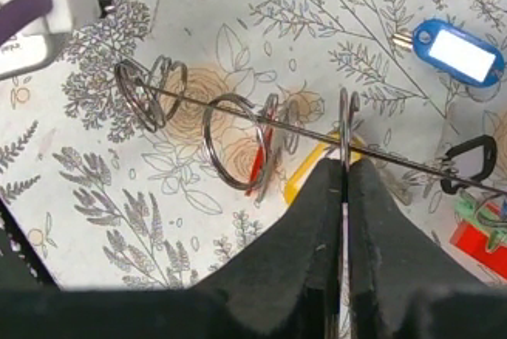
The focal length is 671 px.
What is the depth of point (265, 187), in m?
0.337
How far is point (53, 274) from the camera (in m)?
0.334
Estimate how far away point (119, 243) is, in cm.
33.5
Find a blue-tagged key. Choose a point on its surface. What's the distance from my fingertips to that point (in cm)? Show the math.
Where the fingertips would meet: at (346, 172), depth ≈ 14.9 cm
Blue-tagged key: at (455, 53), depth ≈ 33.4 cm
Forward = object depth - fingertip depth = 33.4 - 14.9 = 18.5 cm
Right of the fingertips ≈ 5.3 cm
Down from the fingertips ≈ -3.6 cm
Straight-line distance = √(forward² + right² + down²) = √(18.5² + 5.3² + (-3.6)²) = 19.6 cm
